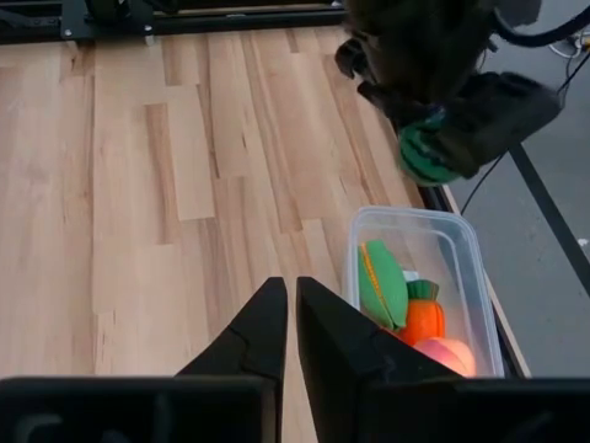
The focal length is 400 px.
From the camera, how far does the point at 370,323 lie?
0.079 m

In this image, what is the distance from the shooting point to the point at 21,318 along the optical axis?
368 millimetres

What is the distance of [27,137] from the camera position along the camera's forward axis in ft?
1.512

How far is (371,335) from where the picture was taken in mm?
74

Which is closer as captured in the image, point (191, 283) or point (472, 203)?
point (191, 283)

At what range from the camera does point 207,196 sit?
0.464 metres

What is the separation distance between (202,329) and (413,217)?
9.27 inches

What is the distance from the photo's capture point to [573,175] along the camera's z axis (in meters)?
1.699

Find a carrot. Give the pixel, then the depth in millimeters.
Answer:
(423,313), 399 millimeters

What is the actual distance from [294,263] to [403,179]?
0.614 ft

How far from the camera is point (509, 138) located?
0.235 meters

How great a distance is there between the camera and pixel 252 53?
0.585 metres

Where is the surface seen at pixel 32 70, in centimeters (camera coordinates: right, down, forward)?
(-35.6, -20.5, 50.8)

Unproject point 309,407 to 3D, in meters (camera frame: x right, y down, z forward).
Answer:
(0.013, 0.177, 0.380)

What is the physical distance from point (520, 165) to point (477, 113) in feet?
5.446

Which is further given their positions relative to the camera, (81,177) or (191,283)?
(81,177)

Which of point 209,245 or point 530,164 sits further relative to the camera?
point 530,164

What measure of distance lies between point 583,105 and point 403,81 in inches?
81.78
